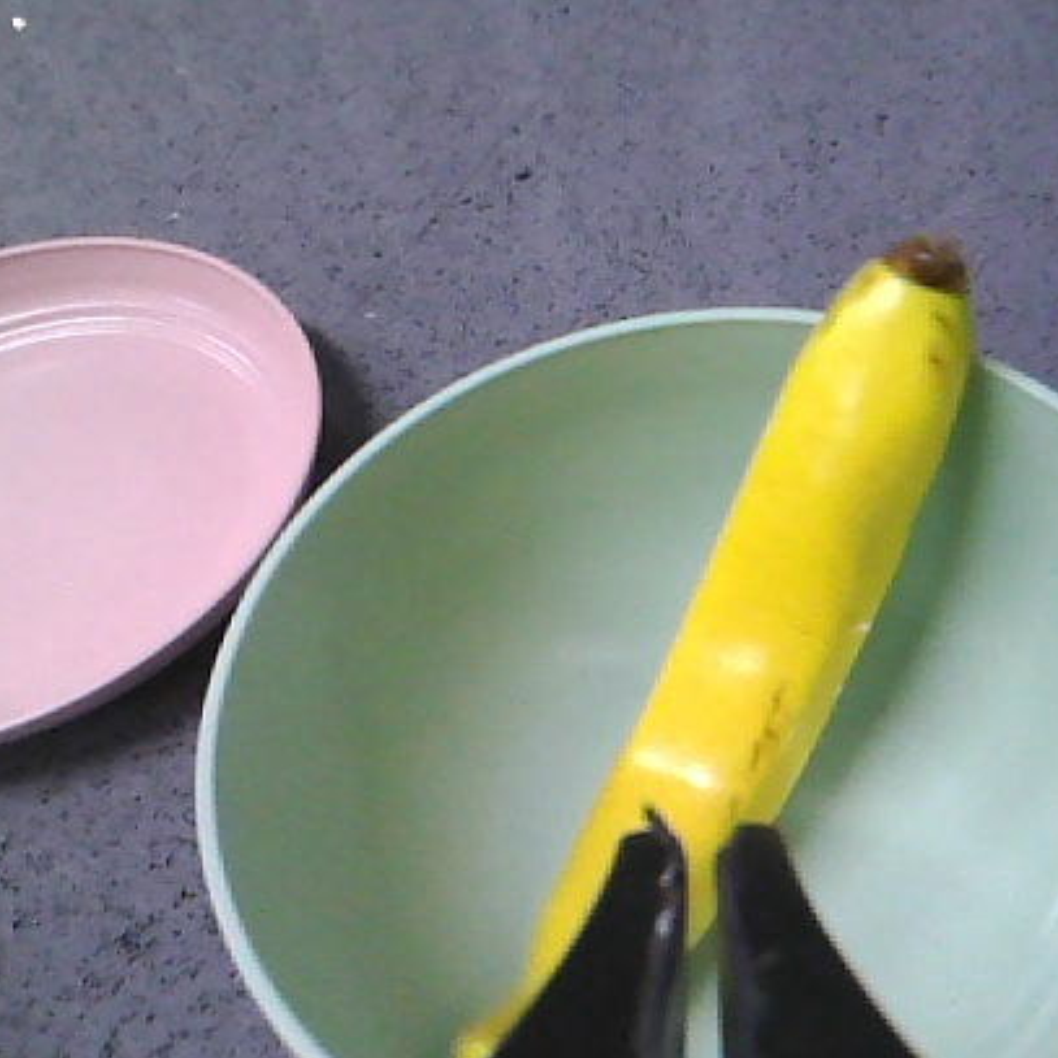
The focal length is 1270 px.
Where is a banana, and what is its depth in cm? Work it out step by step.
Pixel: (851, 445)
Endpoints: (675, 642), (824, 716)
Size in pixels = sqrt((824 - 675)**2 + (716 - 642)**2) = 166 px
Real size ~ 3.7 cm
Depth = focal length * real size / size in pixels = 1270 * 3.7 / 166 = 28.3 cm
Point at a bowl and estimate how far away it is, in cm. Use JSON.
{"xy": [1030, 809], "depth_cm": 28.6}
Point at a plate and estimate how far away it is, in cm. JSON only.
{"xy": [84, 417], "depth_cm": 41.9}
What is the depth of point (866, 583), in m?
0.274
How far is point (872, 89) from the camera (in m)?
0.500
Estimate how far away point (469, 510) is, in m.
0.300
